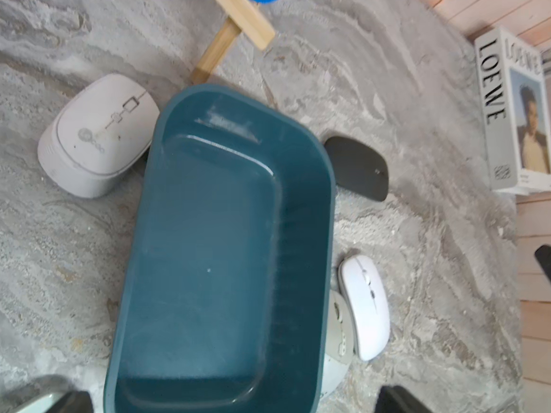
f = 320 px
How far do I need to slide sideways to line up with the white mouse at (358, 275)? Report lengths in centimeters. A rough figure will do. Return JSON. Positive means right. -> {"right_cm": 14}
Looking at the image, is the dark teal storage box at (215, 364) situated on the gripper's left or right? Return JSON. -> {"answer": "left"}
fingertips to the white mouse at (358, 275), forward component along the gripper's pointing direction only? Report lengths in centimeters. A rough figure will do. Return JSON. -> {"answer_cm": 23}
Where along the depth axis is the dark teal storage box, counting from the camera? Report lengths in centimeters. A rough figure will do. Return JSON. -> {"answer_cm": 28}
